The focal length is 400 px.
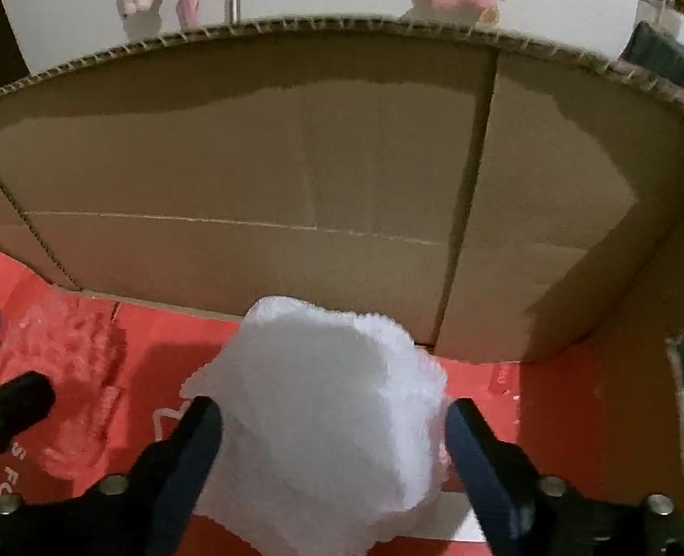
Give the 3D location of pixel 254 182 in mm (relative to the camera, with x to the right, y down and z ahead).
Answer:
(-27, -30, 120)

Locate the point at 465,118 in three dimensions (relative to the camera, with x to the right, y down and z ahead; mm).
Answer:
(30, -39, 89)

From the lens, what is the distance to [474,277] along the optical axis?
132mm

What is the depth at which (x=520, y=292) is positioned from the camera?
132 millimetres

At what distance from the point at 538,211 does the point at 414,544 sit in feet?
0.42

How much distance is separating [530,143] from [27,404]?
0.534ft

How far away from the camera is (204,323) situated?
0.628 feet

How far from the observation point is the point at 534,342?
15.5 cm

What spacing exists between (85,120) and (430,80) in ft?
0.36

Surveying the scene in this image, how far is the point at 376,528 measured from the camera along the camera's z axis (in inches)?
3.91

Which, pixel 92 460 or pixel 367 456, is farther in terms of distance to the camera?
pixel 92 460

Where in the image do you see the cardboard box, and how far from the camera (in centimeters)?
(268,179), 11.8 centimeters

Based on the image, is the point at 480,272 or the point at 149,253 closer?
the point at 480,272

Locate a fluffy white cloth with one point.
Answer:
(334, 438)

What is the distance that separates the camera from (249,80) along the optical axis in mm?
92

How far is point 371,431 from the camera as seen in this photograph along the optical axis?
0.10 m

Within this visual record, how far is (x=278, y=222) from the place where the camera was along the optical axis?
13.3 centimetres

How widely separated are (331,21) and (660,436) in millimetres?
140

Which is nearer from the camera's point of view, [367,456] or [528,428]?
[367,456]
